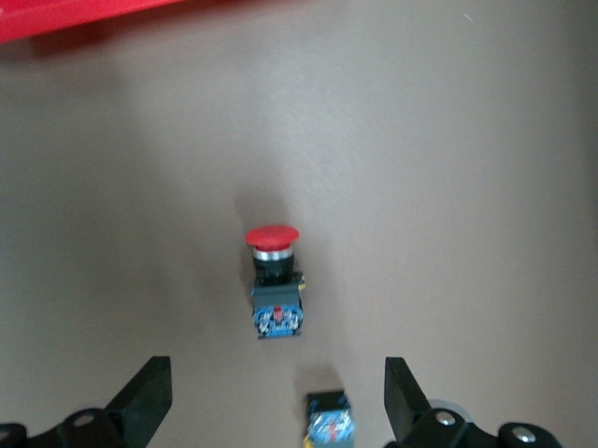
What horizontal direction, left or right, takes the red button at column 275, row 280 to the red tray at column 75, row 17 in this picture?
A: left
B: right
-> A
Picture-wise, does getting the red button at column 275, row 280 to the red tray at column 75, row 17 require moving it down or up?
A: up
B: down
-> A
